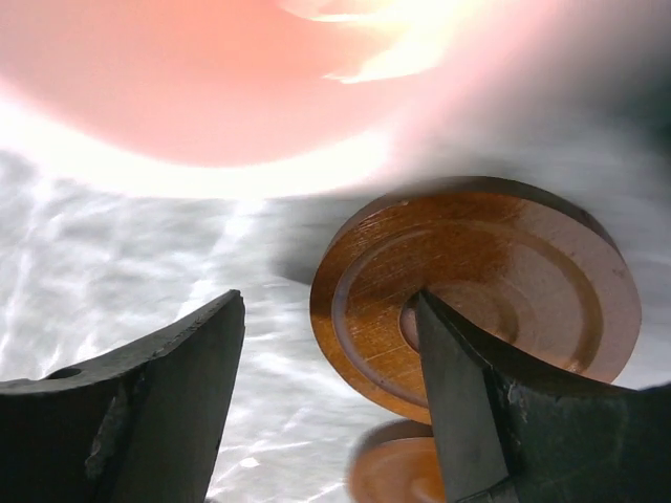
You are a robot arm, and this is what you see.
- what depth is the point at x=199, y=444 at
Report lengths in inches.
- 4.1 inches.
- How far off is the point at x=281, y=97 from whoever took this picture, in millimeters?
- 125 millimeters.
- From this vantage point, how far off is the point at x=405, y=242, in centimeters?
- 13.5 centimeters.
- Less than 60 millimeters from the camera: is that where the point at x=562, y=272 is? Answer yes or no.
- No.
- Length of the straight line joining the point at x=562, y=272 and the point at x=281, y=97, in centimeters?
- 10.2 centimeters.
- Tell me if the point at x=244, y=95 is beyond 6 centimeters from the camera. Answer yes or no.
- Yes.
